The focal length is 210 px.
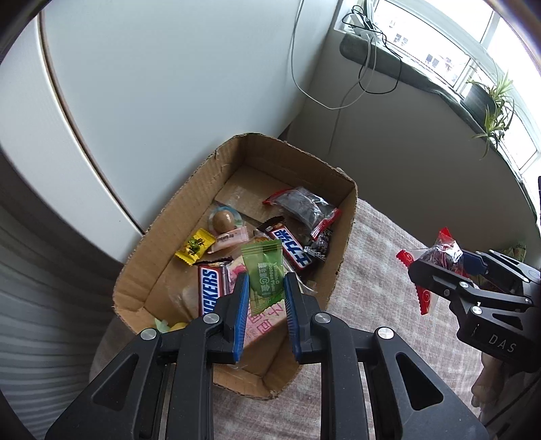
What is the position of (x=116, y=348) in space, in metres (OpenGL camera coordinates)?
(-0.175, -0.143, -0.164)

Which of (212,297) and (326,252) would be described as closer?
(212,297)

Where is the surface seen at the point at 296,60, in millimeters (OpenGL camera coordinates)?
(61, 335, -323)

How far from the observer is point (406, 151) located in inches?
20.85

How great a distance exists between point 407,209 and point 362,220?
58.1 cm

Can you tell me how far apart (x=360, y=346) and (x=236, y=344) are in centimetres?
4.9

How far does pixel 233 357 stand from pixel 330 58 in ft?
2.182

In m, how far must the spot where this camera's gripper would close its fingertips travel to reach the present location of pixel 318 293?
0.087

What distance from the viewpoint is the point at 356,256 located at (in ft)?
0.872

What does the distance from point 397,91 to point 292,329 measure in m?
0.639

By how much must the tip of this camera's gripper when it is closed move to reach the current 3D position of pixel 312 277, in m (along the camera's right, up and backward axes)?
(0.052, -0.023, -0.093)

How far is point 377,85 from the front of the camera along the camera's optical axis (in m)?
0.428

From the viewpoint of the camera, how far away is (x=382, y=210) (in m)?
0.771

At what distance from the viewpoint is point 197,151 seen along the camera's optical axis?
0.733 ft

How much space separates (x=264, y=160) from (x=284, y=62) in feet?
0.646

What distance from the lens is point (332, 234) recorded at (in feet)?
0.810

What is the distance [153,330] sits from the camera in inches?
2.58

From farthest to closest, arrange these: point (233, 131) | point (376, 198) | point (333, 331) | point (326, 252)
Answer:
point (376, 198), point (233, 131), point (326, 252), point (333, 331)

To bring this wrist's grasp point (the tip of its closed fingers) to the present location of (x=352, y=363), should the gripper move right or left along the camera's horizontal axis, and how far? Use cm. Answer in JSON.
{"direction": "right", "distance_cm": 2.9}

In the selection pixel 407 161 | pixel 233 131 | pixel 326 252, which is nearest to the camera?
pixel 326 252

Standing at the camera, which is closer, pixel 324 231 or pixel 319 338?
pixel 319 338

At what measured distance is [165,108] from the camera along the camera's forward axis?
5.44 inches

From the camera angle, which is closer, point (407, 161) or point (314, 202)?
point (314, 202)

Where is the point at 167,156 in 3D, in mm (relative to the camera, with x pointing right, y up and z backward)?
(-96, 67, -178)

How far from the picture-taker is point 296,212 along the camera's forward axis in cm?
23.6

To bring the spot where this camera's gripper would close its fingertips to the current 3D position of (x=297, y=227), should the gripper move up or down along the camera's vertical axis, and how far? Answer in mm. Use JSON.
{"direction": "up", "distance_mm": 33}

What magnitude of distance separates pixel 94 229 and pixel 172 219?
9.0 cm
